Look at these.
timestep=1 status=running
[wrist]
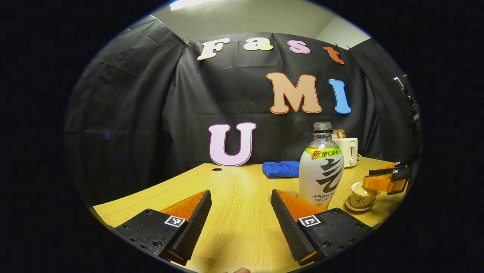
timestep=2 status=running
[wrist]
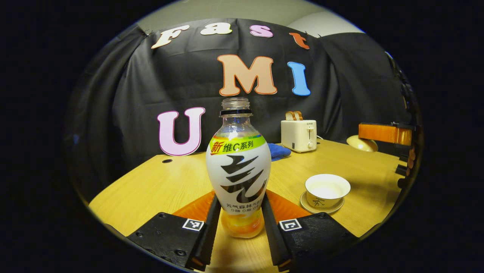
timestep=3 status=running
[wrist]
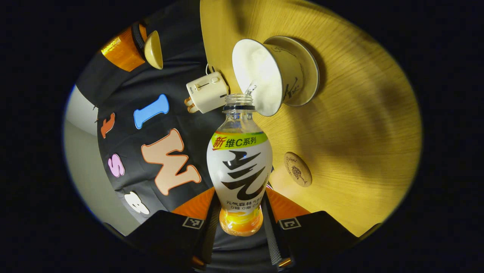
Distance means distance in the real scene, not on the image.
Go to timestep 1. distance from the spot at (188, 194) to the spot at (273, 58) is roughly 1.011 metres
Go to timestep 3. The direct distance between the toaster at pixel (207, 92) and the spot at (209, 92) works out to 0.007 metres.
